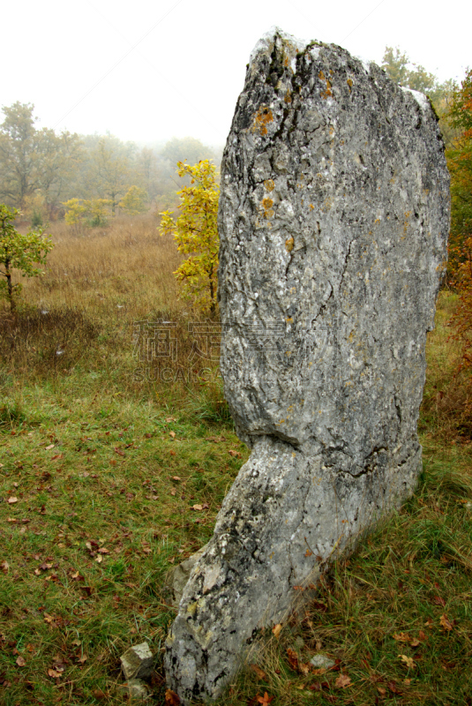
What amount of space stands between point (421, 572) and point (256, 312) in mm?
1647

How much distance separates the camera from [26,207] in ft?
81.0

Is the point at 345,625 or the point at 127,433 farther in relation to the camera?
the point at 127,433

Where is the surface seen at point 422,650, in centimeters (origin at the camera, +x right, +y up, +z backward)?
(83, -133, -190)

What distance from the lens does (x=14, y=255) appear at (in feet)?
22.1

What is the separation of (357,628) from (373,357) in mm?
1387

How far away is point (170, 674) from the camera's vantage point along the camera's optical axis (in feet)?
6.34

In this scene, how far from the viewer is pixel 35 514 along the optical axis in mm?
3080

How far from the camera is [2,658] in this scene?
2098 mm

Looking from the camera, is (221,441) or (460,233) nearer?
(221,441)

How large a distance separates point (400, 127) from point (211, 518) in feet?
9.41

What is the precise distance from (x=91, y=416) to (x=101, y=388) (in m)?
0.62

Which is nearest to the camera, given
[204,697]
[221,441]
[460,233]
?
[204,697]

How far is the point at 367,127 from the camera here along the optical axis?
227cm

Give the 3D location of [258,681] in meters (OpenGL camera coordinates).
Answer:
(0.10, -1.44, -1.86)

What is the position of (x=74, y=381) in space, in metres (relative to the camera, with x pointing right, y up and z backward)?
(-1.95, -0.35, -5.14)

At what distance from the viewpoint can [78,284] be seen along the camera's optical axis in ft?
29.0

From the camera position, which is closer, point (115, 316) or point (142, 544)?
point (142, 544)

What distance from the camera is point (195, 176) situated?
572 cm

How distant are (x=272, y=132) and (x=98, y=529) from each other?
2730 millimetres

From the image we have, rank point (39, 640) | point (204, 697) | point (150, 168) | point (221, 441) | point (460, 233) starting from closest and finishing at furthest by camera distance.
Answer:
point (204, 697) → point (39, 640) → point (221, 441) → point (460, 233) → point (150, 168)

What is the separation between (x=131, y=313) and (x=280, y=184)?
5468mm

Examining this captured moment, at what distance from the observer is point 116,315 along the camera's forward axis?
7.00 meters
